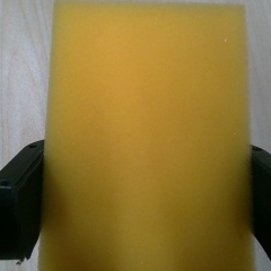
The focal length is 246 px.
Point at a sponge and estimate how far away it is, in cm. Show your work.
Location: (148, 113)
Edge pixels: (46, 135), (247, 135)
Size in the image = 247 − 46 = 201 px
Actual size ≈ 5.9 cm
Distance from the camera = focal length × actual size ÷ size in the image = 246 × 5.9 ÷ 201 = 7.2 cm
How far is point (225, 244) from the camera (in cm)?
6.6
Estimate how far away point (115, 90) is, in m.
0.070
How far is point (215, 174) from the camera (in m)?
0.068
